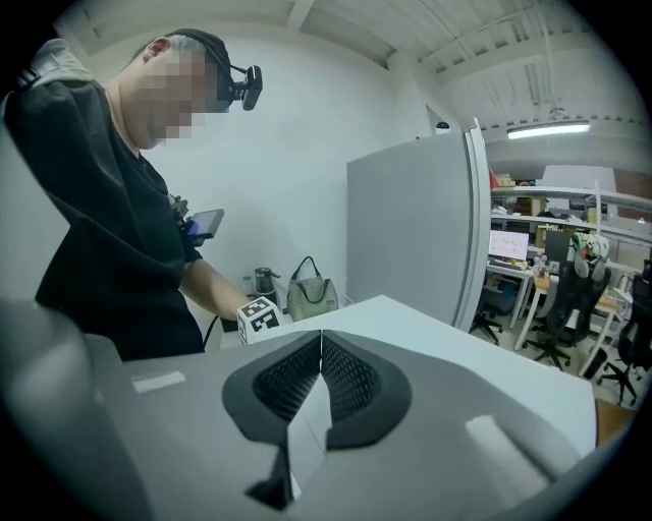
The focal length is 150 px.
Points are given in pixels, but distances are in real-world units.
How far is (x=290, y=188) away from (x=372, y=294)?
622 mm

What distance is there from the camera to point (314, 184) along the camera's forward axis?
745 millimetres

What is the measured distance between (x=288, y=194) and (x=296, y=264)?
1.118 feet

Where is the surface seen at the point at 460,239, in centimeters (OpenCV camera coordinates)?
(39.3, -5.3, 36.1)

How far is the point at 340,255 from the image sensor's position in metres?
0.869

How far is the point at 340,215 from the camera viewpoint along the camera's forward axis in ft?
2.733

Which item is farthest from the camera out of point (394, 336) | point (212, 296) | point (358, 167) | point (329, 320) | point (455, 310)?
point (358, 167)

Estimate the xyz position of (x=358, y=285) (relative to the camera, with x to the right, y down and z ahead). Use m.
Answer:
(0.160, 0.131, 0.728)

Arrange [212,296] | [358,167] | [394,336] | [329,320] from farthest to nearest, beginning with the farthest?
1. [358,167]
2. [212,296]
3. [329,320]
4. [394,336]

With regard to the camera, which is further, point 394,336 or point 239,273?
point 239,273

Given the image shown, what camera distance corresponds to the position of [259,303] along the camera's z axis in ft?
0.997

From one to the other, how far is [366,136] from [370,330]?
3.571 feet

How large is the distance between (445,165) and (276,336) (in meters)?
0.612

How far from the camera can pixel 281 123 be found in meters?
0.619

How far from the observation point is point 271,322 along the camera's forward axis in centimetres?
28.6

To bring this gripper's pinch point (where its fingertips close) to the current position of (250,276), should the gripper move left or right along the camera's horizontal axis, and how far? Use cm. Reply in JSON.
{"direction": "left", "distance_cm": 33.8}

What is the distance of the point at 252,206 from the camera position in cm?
64.0

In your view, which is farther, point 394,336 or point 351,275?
point 351,275

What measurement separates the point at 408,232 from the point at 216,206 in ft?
2.535

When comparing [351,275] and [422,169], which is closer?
[422,169]

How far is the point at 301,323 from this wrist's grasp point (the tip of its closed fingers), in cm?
18.4

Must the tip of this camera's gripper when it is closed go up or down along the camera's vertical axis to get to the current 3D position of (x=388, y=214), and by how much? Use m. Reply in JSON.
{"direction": "up", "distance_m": 0.218}

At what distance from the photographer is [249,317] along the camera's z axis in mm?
258

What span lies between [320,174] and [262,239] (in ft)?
1.456

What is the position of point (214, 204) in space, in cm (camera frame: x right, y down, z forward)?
(-47.6, -23.4, 56.9)

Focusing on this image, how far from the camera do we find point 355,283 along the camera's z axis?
743 mm

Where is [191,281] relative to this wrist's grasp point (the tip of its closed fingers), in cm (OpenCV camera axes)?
(-32.7, 0.5, 20.9)
